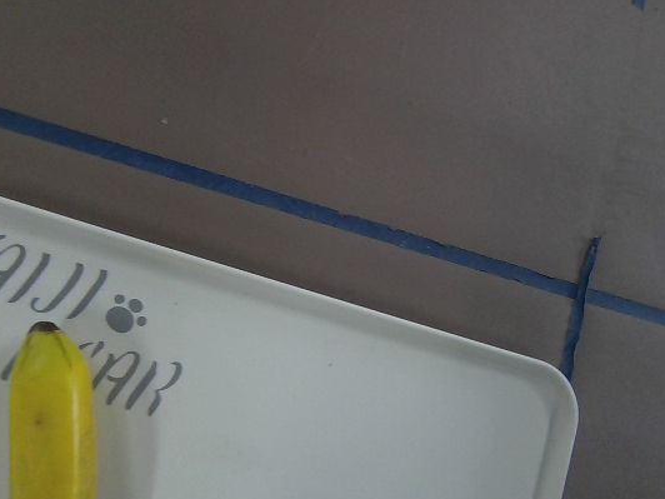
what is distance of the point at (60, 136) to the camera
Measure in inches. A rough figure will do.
12 inches.
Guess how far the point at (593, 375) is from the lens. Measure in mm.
366 millimetres.
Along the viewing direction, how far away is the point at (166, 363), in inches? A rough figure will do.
12 inches.
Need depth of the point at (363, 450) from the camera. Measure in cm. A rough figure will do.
32 centimetres.
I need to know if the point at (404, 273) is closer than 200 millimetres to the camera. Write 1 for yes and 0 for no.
0
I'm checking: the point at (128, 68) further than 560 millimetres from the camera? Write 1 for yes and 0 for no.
0
